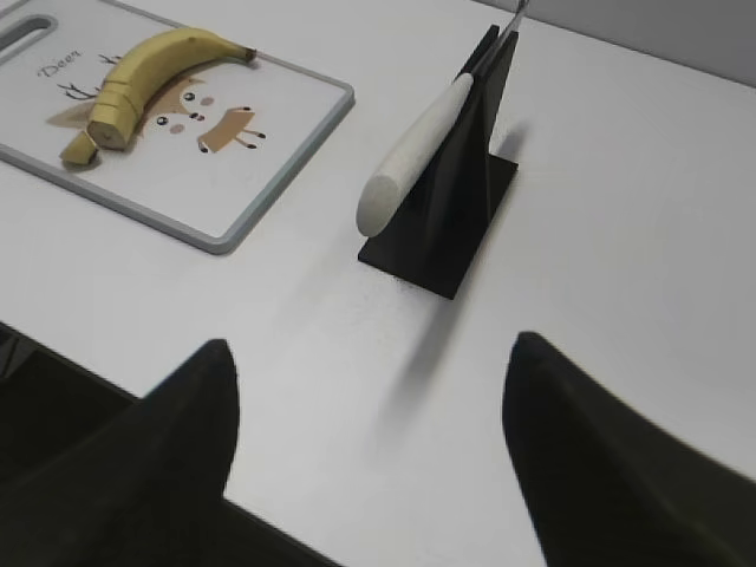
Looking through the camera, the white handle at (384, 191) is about 28 cm away.
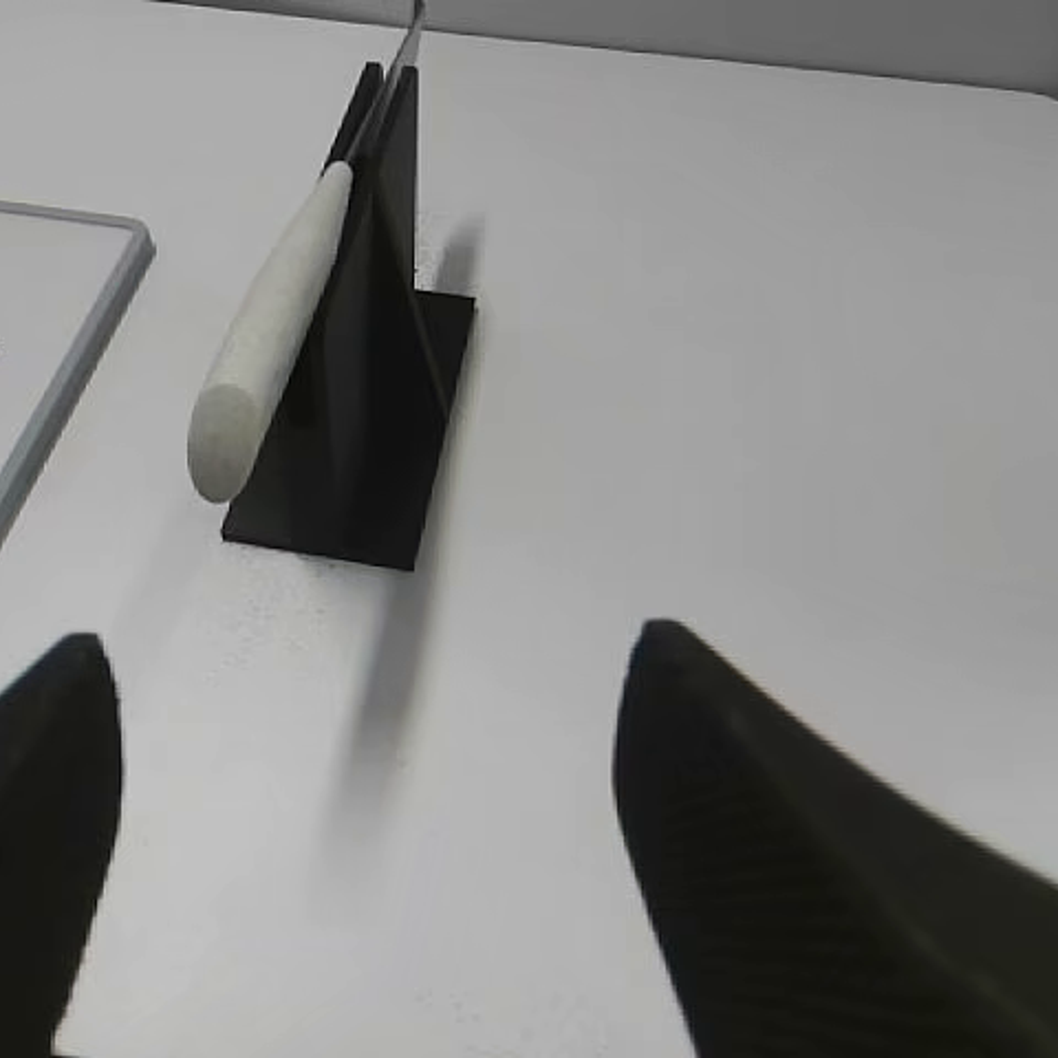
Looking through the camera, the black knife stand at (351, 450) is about 41 cm away.
